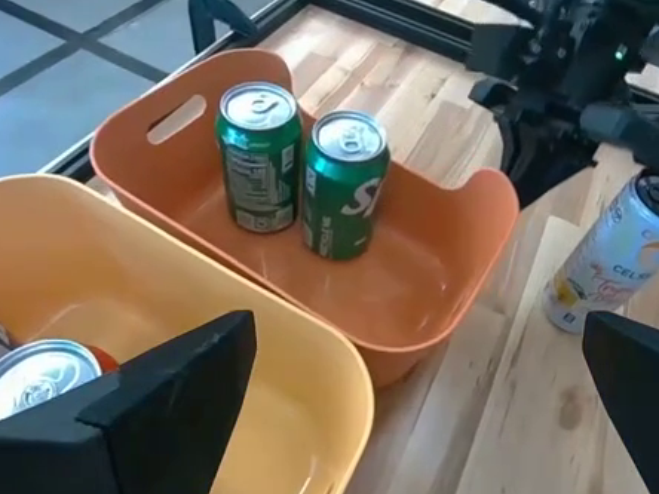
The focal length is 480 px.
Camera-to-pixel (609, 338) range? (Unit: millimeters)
91 mm
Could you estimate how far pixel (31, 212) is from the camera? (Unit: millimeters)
326 mm
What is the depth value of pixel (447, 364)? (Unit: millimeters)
385 mm
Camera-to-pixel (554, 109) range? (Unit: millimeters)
310 mm
